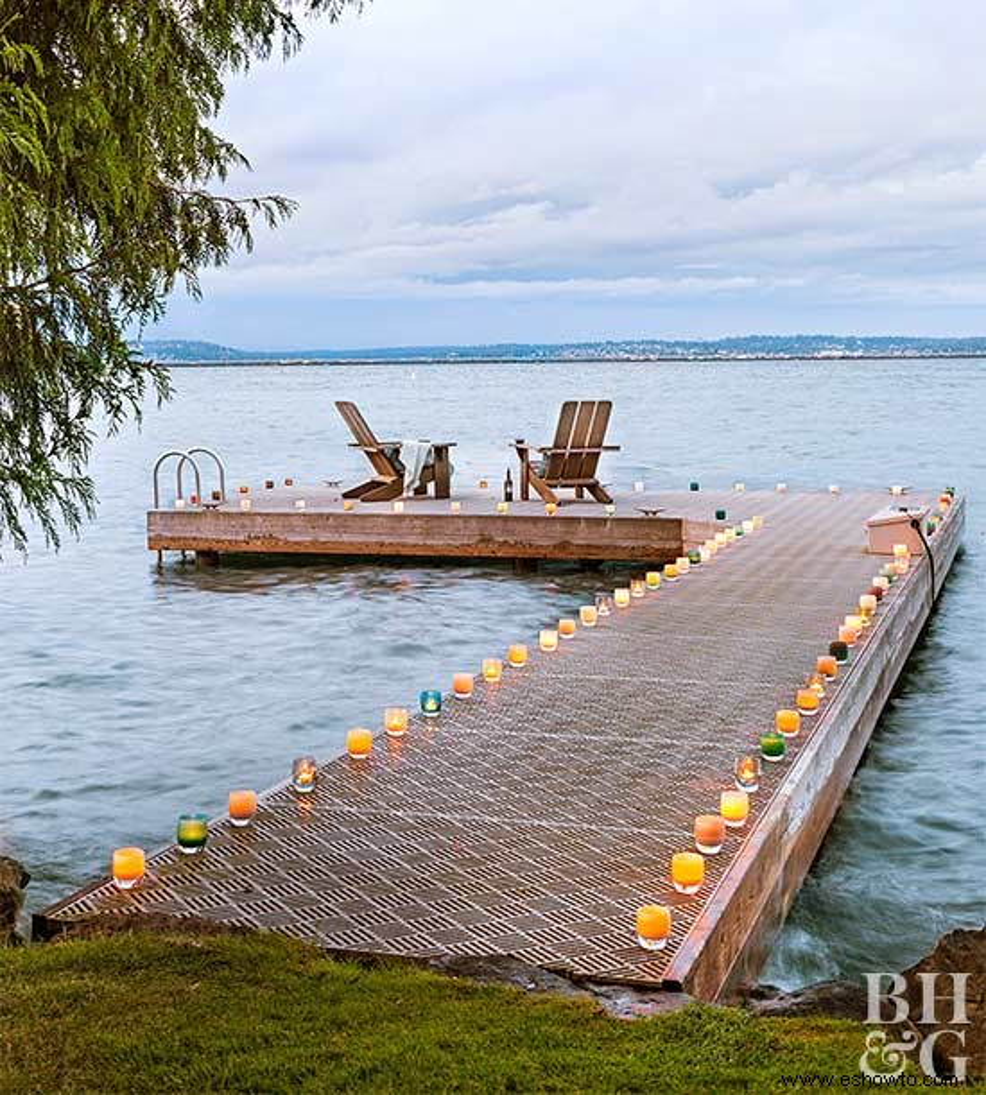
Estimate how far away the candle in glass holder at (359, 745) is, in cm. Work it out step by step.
Opposite edges: (359, 727), (359, 760)
Physical size ≈ 13.9 cm
Apparent size = 760 - 727 = 33 px
Focal length ≈ 1360 px
Distance = focal length · physical size / apparent size = 1360 · 13.9 / 33 = 572.8 cm
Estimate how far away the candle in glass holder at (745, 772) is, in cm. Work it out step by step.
Opposite edges: (749, 755), (749, 793)
Physical size ≈ 14.7 cm
Apparent size = 793 - 755 = 38 px
Distance = focal length · physical size / apparent size = 1360 · 14.7 / 38 = 526.1 cm
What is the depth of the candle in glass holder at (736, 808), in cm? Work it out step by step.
Opposite edges: (734, 789), (734, 828)
Physical size ≈ 13.5 cm
Apparent size = 828 - 789 = 39 px
Distance = focal length · physical size / apparent size = 1360 · 13.5 / 39 = 470.8 cm
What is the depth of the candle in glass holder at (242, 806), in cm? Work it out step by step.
Opposite edges: (242, 789), (242, 827)
Physical size ≈ 13.8 cm
Apparent size = 827 - 789 = 38 px
Distance = focal length · physical size / apparent size = 1360 · 13.8 / 38 = 493.9 cm
